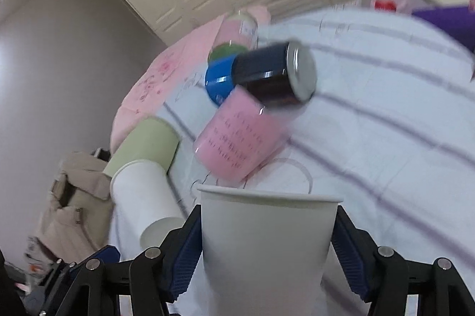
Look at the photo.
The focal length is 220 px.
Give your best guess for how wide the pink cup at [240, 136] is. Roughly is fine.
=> 7 cm.
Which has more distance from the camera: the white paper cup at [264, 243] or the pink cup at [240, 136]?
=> The pink cup.
